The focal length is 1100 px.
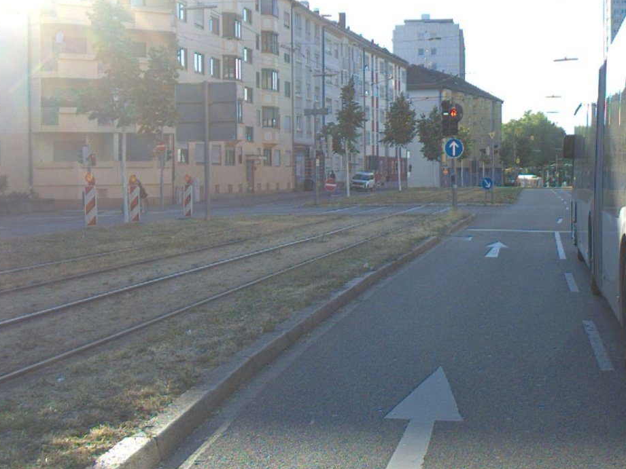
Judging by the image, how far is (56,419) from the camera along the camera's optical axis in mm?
6660

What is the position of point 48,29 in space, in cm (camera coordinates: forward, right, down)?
(6133, -1450, -1078)

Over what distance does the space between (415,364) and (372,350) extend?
749mm

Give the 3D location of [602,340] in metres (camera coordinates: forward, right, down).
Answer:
(10.24, 2.73, 0.96)

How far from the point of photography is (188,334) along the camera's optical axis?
10.1 meters

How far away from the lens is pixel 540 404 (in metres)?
7.41

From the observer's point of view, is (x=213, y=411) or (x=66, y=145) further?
(x=66, y=145)

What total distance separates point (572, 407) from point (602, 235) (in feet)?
17.5

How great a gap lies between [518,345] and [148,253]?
13.4 metres

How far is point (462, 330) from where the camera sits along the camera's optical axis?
10.9m

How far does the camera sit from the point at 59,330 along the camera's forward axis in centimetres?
1115

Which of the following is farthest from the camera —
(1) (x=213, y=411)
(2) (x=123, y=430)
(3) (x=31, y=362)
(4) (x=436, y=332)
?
(4) (x=436, y=332)

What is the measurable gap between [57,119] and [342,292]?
1937 inches

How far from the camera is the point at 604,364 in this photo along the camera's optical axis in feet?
29.0

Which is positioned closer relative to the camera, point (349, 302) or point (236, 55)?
point (349, 302)

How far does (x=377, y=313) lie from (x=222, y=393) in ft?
16.2

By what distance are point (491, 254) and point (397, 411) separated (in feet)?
47.2

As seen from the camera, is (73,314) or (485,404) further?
(73,314)

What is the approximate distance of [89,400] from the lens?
7.28 metres

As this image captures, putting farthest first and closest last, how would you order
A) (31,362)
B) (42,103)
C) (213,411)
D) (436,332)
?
(42,103) > (436,332) > (31,362) > (213,411)

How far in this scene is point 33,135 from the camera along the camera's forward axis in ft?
200

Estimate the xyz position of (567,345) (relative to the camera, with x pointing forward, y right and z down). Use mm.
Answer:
(9875, 2309, 969)

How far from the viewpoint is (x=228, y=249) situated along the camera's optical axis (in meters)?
23.4
